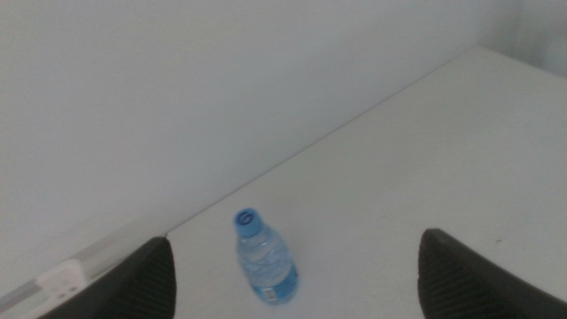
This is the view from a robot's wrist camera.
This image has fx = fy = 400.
Please work out how wide the bottle is. Give it in centimetres. Digits only.
6.2
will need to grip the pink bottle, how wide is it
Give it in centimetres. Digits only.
not in frame
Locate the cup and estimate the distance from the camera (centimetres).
not in this picture
